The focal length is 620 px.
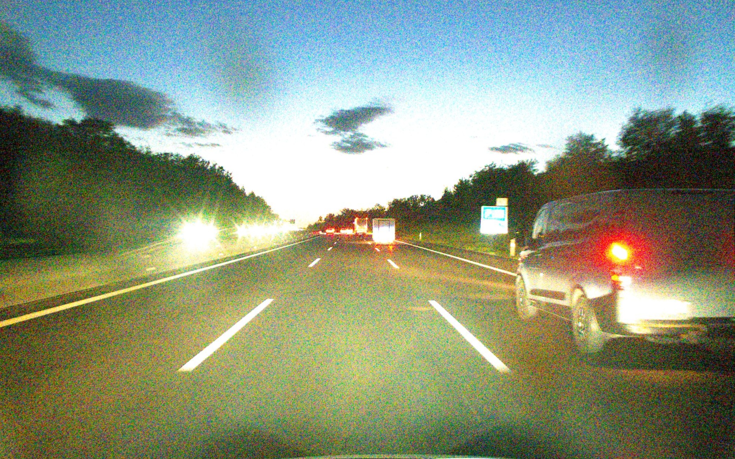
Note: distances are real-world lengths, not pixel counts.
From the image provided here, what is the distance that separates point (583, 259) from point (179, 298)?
28.2 feet

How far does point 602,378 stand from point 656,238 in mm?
1504

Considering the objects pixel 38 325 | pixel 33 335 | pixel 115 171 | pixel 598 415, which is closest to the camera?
pixel 598 415

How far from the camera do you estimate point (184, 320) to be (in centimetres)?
1015

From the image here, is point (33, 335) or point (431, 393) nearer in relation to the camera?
point (431, 393)

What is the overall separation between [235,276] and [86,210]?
181 feet

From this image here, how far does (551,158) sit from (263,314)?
45.2 meters

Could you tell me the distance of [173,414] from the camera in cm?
509

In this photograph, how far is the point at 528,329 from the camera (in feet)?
31.4

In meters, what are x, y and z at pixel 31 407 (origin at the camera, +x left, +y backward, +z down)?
(2.88, -5.22, 1.47)

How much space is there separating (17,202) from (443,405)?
194 ft

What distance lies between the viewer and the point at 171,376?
6.30 meters

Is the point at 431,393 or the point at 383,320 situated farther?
the point at 383,320

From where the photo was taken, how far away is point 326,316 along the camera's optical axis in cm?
1068

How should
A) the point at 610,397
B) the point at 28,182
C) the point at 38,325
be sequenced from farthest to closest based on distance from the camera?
the point at 28,182
the point at 38,325
the point at 610,397

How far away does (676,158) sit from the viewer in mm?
44171

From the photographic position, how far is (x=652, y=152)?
44.6 meters

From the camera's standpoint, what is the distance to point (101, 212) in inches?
3005

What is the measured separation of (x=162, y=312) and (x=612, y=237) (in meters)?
7.74

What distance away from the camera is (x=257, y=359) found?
7.14 m

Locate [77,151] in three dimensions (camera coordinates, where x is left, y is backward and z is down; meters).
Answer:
(33.86, -70.74, -8.15)

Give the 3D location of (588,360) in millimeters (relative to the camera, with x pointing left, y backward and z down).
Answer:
(-2566, -7359, 1535)

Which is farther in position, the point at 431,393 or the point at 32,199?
the point at 32,199
